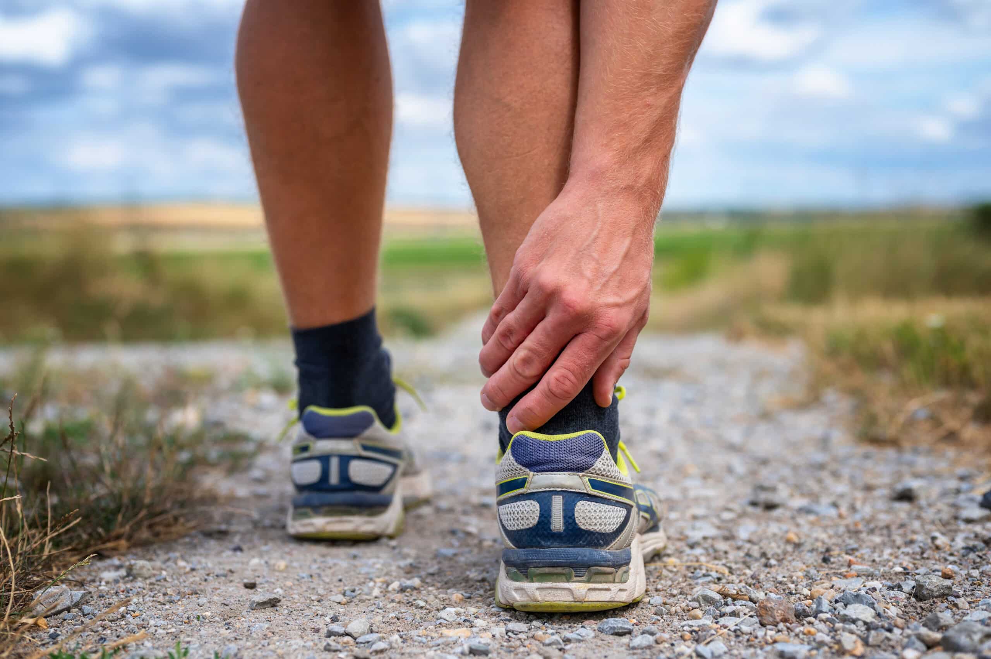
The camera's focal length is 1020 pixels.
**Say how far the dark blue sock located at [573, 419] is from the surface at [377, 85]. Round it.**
around 12 in

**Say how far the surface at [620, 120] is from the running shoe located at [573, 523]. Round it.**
around 9 in

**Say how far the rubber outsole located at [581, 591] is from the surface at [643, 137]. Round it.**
around 10 in

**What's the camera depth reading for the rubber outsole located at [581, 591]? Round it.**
around 23 in

